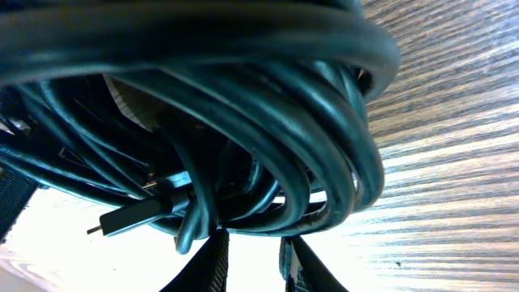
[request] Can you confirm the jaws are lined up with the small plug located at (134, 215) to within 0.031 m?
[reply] No.
